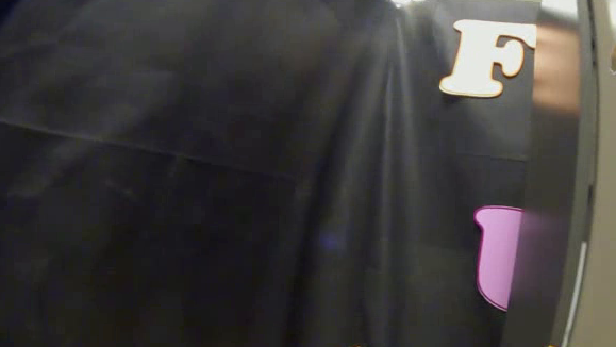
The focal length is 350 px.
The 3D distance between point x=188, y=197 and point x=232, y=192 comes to 8.5 cm.
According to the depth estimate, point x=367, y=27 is 79.2 cm from the camera.
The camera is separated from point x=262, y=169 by 51.9 cm.
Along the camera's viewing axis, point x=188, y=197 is 38.1 cm out.
